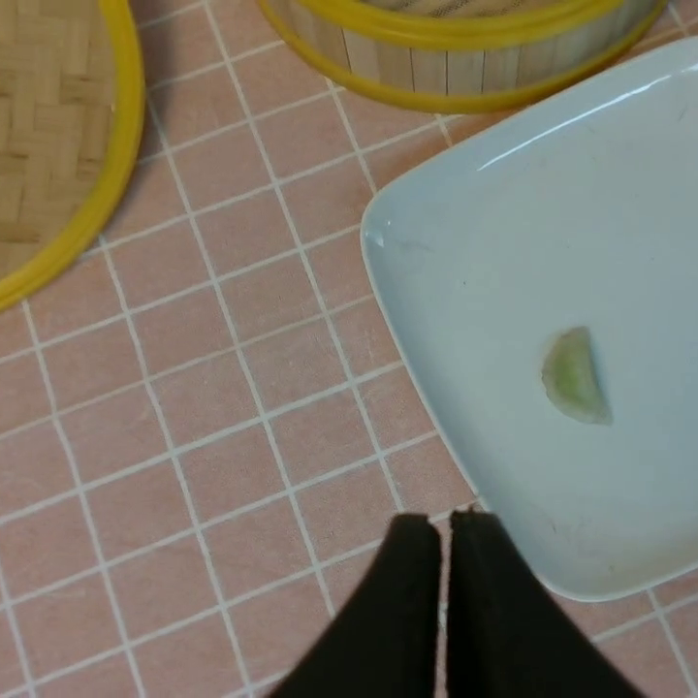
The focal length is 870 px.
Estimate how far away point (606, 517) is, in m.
0.416
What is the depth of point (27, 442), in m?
0.437
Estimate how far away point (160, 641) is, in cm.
41.4
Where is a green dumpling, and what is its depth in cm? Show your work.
Position in the image: (570, 381)
Endpoints: (560, 335), (583, 422)
Apparent size = √((583 - 560)² + (422 - 335)²) = 90 px
True size ≈ 4.4 cm
Depth = focal length × true size / apparent size = 870 × 4.4 / 90 = 42.5 cm
